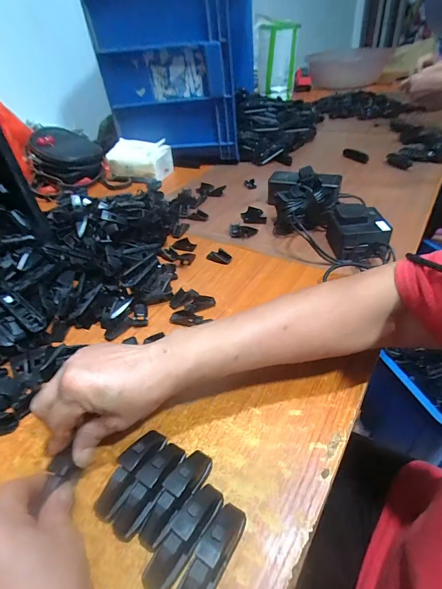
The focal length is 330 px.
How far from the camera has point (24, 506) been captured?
0.737 ft

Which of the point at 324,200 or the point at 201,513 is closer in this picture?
the point at 201,513

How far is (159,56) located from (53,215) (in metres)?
0.47

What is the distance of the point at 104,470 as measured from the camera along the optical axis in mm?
294

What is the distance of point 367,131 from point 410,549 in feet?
3.44

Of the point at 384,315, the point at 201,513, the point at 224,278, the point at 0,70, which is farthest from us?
the point at 0,70

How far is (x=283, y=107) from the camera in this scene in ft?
3.32

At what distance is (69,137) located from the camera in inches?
35.56

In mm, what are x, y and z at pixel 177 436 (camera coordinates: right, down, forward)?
(-41, 133, 311)

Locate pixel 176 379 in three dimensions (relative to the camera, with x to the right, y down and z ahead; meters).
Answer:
(-0.037, 0.070, 0.273)

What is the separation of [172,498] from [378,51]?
2.71 metres

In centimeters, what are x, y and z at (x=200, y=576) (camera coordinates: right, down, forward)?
(-1.3, 18.4, 21.6)

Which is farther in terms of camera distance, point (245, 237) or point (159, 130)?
point (159, 130)

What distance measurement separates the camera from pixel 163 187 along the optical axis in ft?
2.99

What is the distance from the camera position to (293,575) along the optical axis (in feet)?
0.75

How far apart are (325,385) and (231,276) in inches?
8.38

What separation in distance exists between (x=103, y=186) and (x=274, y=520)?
0.79 metres

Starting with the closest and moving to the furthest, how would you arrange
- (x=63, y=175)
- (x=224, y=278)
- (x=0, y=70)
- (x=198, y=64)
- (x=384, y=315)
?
(x=384, y=315) → (x=224, y=278) → (x=198, y=64) → (x=63, y=175) → (x=0, y=70)

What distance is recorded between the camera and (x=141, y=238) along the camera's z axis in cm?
56.3

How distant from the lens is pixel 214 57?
0.72m

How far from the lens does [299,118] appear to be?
96.3 cm

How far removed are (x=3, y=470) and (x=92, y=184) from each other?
2.271ft

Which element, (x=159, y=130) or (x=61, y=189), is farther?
(x=159, y=130)
